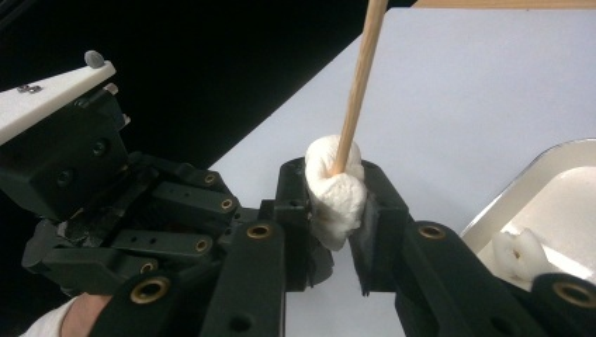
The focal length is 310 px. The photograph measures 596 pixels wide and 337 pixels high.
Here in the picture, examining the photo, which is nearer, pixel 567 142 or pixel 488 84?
pixel 567 142

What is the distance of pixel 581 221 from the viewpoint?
0.565ft

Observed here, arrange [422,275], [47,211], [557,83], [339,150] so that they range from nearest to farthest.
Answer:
1. [422,275]
2. [339,150]
3. [47,211]
4. [557,83]

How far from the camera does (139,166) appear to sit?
15.3 cm

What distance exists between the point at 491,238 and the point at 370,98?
0.206m

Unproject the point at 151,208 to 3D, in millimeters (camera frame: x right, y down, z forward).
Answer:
(-69, 19, 144)

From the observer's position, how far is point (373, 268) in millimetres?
80

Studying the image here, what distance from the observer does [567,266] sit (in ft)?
0.535

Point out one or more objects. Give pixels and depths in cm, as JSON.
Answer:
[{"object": "marshmallow", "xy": [338, 193], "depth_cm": 8.2}]

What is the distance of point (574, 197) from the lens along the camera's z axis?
18.1cm

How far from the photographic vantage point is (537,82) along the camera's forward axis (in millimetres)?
247

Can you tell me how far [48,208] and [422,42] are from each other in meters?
0.388

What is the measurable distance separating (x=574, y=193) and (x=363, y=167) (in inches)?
6.76

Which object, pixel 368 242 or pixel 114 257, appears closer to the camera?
pixel 368 242

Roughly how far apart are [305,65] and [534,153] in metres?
0.832

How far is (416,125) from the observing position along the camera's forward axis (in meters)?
0.287

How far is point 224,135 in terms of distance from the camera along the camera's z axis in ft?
3.256

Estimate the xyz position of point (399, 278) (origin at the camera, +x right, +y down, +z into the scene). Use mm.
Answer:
(26, 28, 76)
